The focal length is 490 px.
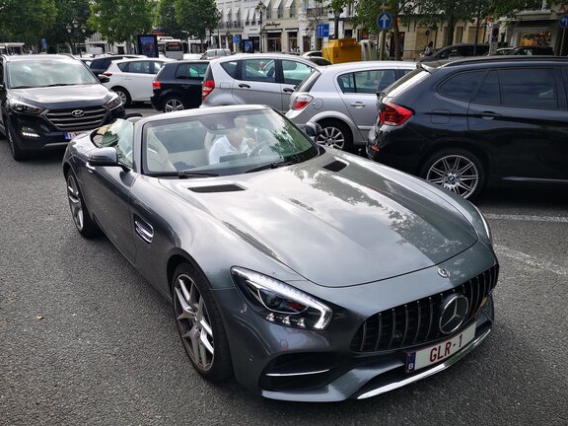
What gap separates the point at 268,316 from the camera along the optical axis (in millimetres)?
2261

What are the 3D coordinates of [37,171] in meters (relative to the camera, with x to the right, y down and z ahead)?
(-4.03, -0.69, 7.95)

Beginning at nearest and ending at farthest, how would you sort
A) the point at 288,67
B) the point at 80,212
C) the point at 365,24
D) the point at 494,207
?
the point at 80,212, the point at 494,207, the point at 288,67, the point at 365,24

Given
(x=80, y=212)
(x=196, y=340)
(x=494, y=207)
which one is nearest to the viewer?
(x=196, y=340)

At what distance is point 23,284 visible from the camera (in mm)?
4020

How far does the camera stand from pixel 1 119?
9185 mm

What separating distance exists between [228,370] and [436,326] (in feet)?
3.57

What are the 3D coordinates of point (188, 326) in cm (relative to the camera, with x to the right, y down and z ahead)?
(-56, 67, 289)

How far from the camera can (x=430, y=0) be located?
22.3 m

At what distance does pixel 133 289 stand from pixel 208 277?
165 centimetres

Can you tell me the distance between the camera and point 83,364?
2957 mm

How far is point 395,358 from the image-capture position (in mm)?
2340

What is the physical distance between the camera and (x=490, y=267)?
2.67m

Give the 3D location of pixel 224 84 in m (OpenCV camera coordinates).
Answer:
(-1.22, -2.63, 10.00)

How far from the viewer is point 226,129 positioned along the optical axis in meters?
3.86

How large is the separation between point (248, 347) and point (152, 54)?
112 ft

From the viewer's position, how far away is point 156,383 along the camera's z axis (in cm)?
277

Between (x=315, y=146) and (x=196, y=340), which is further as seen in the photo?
(x=315, y=146)

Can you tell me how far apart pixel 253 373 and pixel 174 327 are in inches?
46.3

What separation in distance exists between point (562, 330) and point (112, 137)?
3.81m

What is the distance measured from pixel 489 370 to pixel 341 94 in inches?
234

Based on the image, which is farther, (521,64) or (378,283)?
(521,64)

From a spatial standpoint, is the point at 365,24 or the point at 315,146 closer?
the point at 315,146
